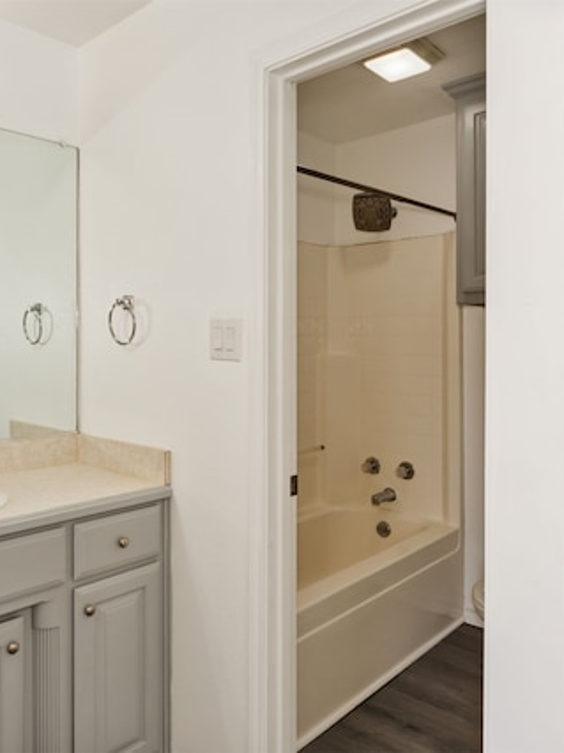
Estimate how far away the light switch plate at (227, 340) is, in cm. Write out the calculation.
Endpoints: (225, 318), (225, 361)
Actual span ~ 11.9 cm
Span in the image = 361 - 318 = 43 px
Focal length ~ 650 px
Distance = focal length * actual span / span in the image = 650 * 11.9 / 43 = 179.9 cm
